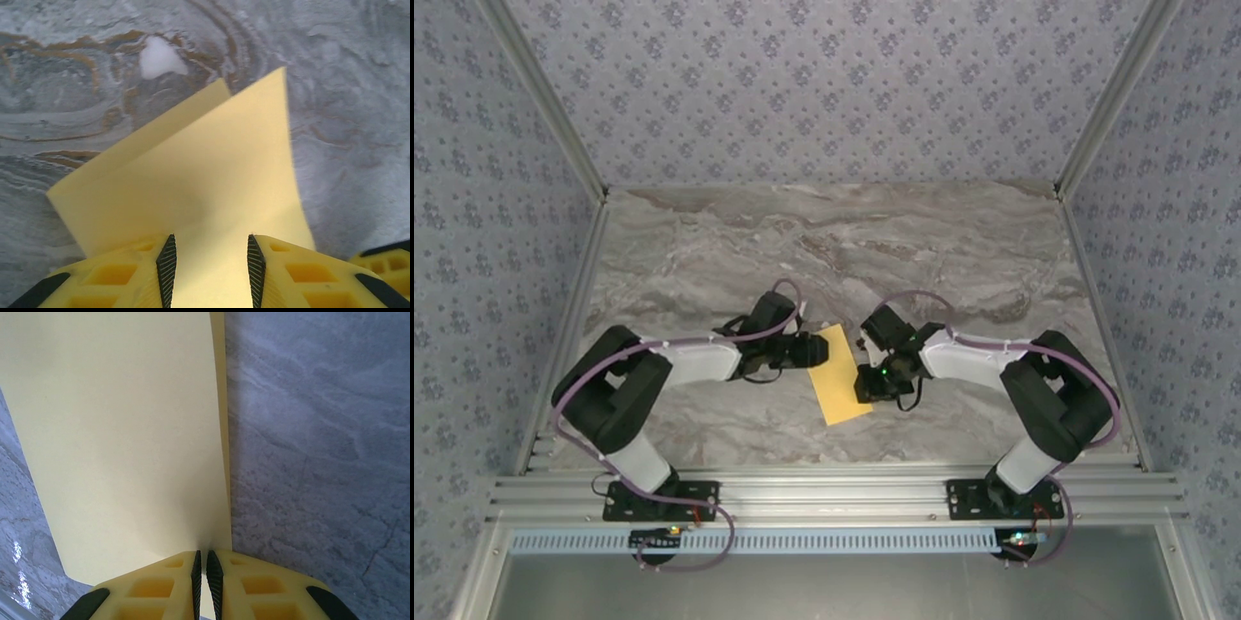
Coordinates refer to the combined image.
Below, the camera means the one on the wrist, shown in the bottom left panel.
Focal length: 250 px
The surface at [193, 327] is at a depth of 66 mm.
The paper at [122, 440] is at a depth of 89 mm.
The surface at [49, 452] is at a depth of 108 mm.
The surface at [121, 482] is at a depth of 97 mm.
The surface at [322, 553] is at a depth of 74 mm.
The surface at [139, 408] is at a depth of 82 mm.
